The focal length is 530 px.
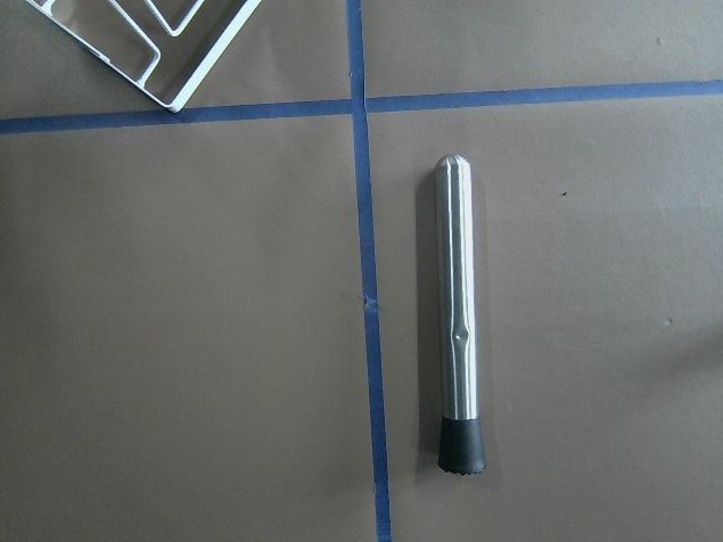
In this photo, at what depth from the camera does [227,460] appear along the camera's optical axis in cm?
36.4

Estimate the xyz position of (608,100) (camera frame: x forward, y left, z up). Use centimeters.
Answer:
(35.9, -16.7, 11.5)

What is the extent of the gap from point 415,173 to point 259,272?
0.411 ft

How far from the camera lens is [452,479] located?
0.37 meters

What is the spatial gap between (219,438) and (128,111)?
9.04 inches

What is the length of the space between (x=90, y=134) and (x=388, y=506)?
0.32m

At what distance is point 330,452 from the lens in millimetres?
365

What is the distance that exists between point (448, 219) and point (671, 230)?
157 millimetres

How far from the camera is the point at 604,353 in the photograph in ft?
1.20

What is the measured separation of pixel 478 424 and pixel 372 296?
109 millimetres

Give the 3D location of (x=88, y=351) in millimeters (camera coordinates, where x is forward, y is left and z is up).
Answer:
(359, 185, -55)

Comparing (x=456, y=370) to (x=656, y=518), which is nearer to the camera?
(x=456, y=370)

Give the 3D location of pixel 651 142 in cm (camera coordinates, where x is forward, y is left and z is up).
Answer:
(36.1, -19.8, 8.7)

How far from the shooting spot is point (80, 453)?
0.36 metres

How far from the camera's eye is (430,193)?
0.36 m

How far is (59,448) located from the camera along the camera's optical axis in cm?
36.1

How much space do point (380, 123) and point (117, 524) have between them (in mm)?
329

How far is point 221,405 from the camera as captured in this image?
0.36 metres

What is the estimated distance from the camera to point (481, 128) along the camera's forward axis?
359mm
